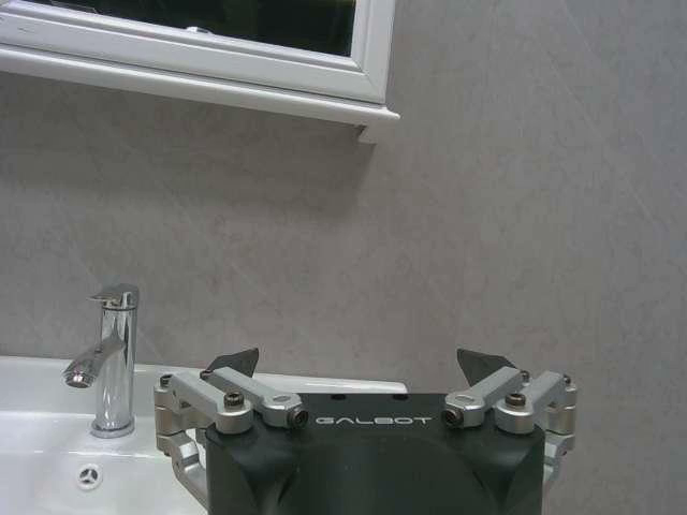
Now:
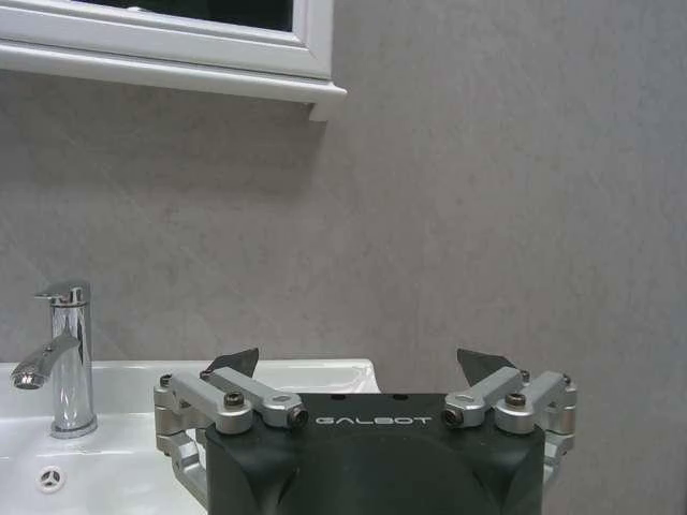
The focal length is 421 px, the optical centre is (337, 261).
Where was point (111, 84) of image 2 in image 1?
[172, 99]
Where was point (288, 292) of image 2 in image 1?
[326, 309]
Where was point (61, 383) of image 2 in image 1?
[105, 384]
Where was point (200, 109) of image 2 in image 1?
[254, 127]
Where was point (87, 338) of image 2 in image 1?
[132, 341]
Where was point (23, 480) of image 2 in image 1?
[62, 476]
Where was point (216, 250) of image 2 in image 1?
[259, 264]
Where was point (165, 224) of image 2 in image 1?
[213, 236]
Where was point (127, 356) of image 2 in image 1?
[166, 362]
